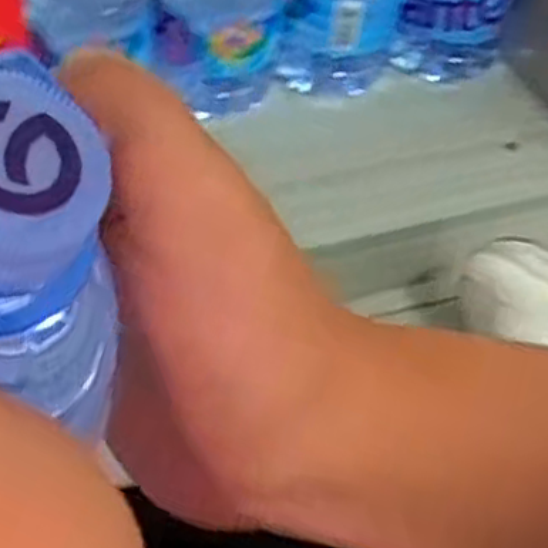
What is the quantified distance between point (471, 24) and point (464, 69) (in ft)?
0.139

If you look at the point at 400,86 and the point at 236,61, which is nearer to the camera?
the point at 236,61

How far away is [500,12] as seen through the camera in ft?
2.427

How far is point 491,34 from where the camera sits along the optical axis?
2.474 feet

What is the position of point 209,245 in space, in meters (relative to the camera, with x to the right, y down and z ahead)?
(-0.012, -0.005, 0.178)

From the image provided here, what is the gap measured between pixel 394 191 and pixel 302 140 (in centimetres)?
7.9

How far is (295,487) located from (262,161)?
19.86 inches

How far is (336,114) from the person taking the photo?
0.736m

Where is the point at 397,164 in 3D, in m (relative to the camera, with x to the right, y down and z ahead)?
(0.093, -0.083, 0.716)

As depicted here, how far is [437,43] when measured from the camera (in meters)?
0.758

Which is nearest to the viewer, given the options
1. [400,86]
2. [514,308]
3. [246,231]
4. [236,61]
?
[246,231]

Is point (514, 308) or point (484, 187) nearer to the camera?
point (514, 308)

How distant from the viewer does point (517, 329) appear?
2.026 feet

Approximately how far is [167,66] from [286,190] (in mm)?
126

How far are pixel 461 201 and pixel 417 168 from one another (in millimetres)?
42

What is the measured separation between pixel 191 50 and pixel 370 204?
0.563 feet

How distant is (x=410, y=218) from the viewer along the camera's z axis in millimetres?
689

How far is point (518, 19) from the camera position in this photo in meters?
0.775

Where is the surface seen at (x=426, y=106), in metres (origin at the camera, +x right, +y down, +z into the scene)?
(0.122, -0.136, 0.768)

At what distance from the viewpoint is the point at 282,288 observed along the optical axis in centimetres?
18.5

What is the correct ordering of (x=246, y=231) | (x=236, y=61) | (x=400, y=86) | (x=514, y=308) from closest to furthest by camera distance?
(x=246, y=231) < (x=514, y=308) < (x=236, y=61) < (x=400, y=86)

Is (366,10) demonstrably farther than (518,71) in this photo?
No

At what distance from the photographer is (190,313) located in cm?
17.8
